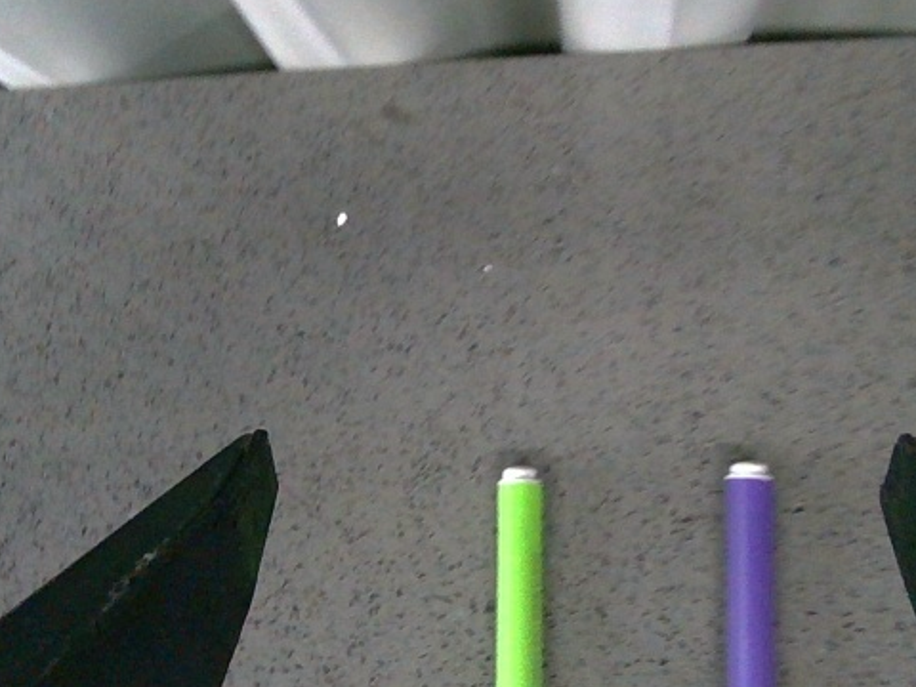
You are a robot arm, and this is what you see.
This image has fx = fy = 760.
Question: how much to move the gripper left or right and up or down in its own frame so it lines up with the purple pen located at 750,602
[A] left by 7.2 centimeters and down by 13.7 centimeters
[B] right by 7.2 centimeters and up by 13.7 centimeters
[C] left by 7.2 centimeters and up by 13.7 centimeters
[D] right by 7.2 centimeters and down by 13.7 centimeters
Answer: [D]

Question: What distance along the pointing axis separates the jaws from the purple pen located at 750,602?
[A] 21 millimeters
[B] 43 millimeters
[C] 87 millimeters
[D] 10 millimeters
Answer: [C]

